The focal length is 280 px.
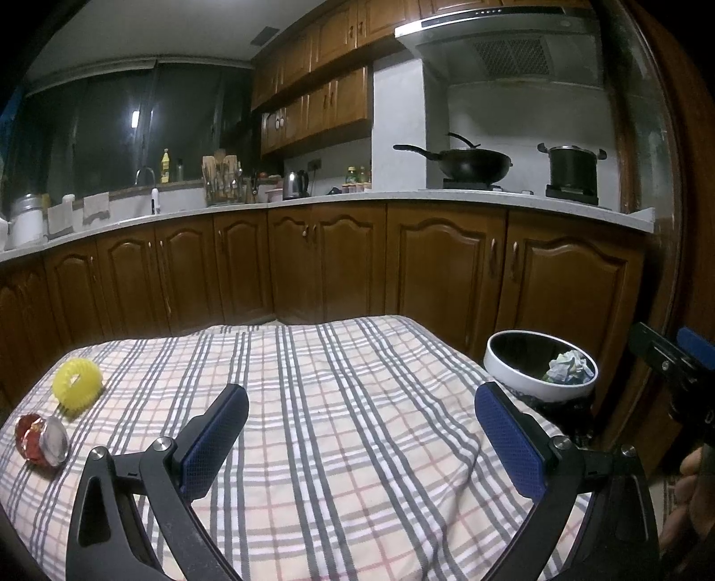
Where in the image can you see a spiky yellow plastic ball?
(77, 385)

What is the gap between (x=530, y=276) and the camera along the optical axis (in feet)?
2.15

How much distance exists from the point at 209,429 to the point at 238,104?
104.44 inches

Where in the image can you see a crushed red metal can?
[41,440]

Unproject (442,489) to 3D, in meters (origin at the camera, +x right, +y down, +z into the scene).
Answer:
(0.077, 0.170, 0.207)

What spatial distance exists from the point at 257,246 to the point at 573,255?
1459 millimetres

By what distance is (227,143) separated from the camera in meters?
1.89

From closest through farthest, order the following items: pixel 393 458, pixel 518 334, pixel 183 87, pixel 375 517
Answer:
pixel 375 517 → pixel 393 458 → pixel 518 334 → pixel 183 87

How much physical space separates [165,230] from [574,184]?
170.9 cm

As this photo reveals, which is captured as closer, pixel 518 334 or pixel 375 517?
pixel 375 517

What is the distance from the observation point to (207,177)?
5.120 feet

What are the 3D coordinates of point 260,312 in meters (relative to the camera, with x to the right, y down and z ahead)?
(-0.559, 0.069, 1.572)

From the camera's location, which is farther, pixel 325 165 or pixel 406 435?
pixel 325 165

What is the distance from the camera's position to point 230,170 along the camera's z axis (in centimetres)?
165.7

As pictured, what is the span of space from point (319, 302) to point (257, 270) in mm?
437

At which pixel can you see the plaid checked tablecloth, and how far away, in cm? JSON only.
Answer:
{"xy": [340, 447], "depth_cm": 26.3}

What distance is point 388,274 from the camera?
1045 millimetres

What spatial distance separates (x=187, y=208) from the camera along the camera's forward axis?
1.55m

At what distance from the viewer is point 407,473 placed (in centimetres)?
23.0

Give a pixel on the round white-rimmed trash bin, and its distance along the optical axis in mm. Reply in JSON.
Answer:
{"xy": [510, 373], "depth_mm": 349}

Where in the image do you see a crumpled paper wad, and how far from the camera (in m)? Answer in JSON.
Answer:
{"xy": [568, 365], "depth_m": 0.353}

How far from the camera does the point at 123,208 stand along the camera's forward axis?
1.26 metres
